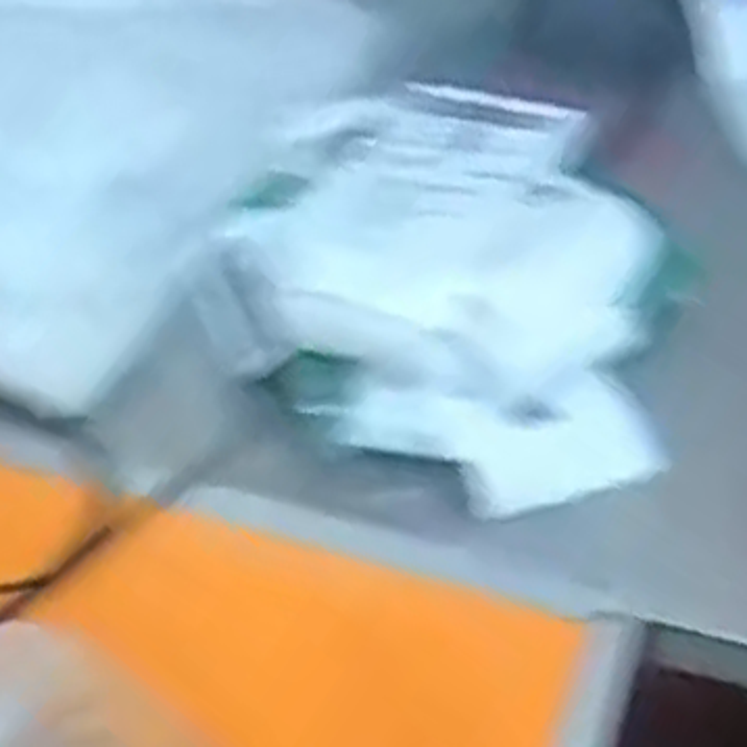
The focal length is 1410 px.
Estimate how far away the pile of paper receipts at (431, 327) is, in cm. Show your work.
Edge pixels: (239, 270), (687, 270)
Physical size ~ 19.5 cm
Size in pixels = 687 - 239 = 448 px
Distance from the camera = focal length * physical size / size in pixels = 1410 * 19.5 / 448 = 61.4 cm
